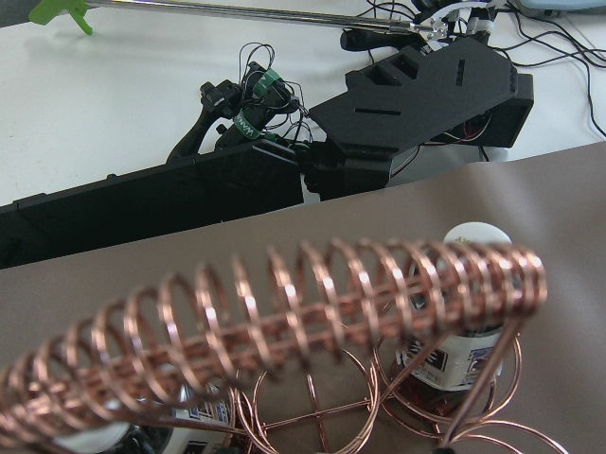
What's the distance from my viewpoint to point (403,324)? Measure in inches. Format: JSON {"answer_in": 3.5}
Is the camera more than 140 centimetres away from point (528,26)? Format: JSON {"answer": false}
